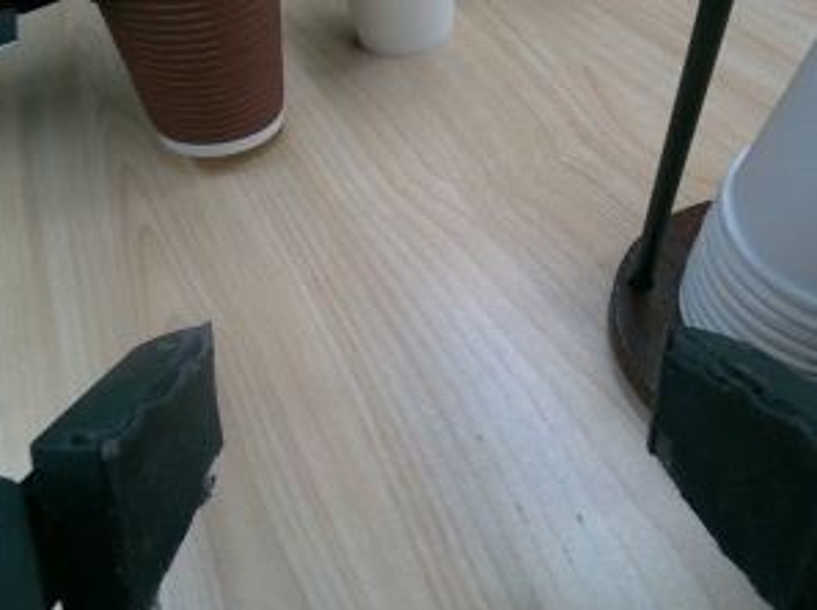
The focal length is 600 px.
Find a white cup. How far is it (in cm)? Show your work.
Location: (405, 37)
Edge pixels: (356, 27), (452, 27)
Apparent size = 452 − 356 = 96 px
Real size ≈ 5.2 cm
Depth = focal length × real size / apparent size = 600 × 5.2 / 96 = 32.5 cm
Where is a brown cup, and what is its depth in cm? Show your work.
Location: (199, 48)
Edge pixels: (133, 78), (281, 78)
Apparent size = 281 − 133 = 148 px
Real size ≈ 6.3 cm
Depth = focal length × real size / apparent size = 600 × 6.3 / 148 = 25.5 cm
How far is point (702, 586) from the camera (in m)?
0.161
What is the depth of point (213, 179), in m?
0.284
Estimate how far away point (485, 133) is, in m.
0.275
